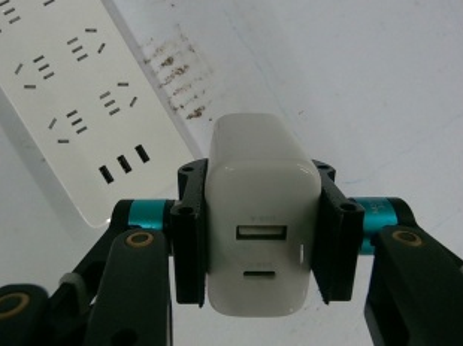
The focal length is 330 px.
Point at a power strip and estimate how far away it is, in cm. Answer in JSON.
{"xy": [53, 84], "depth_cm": 21.7}
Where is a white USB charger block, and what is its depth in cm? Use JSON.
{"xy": [260, 212], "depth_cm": 8.6}
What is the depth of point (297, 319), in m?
0.268
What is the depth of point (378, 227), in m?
0.084
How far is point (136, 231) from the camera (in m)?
0.074
